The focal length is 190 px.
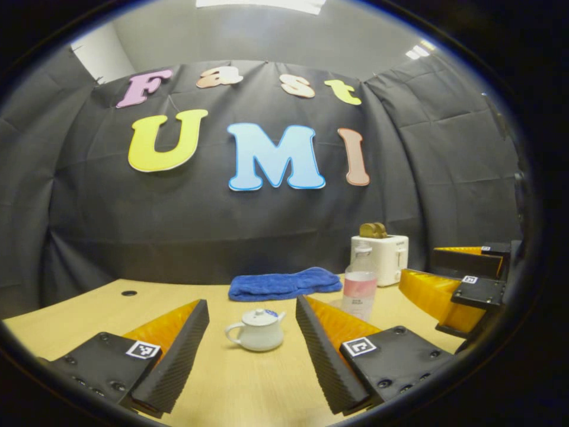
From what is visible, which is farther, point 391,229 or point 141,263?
point 391,229

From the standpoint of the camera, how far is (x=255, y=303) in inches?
18.27

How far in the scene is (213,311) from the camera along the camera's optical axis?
0.396 m

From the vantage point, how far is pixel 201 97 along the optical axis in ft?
2.255

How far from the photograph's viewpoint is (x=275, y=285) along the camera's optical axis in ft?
1.789

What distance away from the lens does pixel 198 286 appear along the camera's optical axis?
22.69 inches

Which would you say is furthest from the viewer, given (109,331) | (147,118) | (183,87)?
(183,87)

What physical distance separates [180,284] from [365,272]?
0.623 m

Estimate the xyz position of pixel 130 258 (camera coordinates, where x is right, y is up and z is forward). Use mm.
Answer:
(-581, -198, 527)

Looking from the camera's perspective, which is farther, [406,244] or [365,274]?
[406,244]

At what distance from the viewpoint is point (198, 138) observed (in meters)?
0.658

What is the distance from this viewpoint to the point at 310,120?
78.2 cm

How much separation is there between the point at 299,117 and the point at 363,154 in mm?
357

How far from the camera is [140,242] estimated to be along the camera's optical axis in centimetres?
54.1

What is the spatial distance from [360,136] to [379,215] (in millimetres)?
441

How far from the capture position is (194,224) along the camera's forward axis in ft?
2.002

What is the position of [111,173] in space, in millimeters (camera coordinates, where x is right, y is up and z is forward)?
(-684, 200, 513)

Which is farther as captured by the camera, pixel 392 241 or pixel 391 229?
pixel 391 229

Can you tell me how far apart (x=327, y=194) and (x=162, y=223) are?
642 millimetres

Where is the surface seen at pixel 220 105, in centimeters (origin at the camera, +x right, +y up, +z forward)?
(-26.1, 56.4, 70.1)

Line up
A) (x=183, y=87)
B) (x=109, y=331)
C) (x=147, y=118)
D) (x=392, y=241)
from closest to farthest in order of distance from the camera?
1. (x=109, y=331)
2. (x=392, y=241)
3. (x=147, y=118)
4. (x=183, y=87)

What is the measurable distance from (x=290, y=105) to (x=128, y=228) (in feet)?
3.049

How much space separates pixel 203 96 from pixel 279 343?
1.063 meters
